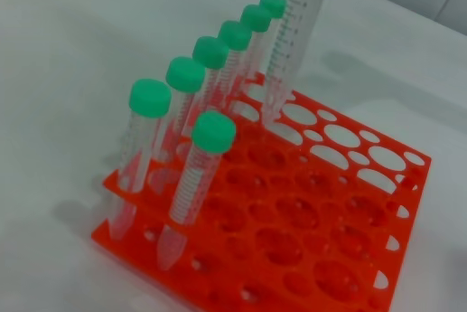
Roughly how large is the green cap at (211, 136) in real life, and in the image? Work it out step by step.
True span ≈ 2.1 cm
Edge pixels: (206, 151), (221, 113)
Apparent span = √((221 - 206)² + (151 - 113)²) = 41 px
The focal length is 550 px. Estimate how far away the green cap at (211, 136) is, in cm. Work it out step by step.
Distance from the camera = focal length × true span / apparent span = 550 × 2.1 / 41 = 28.2 cm
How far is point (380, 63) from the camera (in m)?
0.673
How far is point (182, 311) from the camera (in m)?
0.322
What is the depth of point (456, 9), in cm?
84.9
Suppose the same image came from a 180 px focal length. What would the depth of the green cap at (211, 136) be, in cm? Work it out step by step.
Distance from the camera = focal length × true span / apparent span = 180 × 2.1 / 41 = 9.2 cm
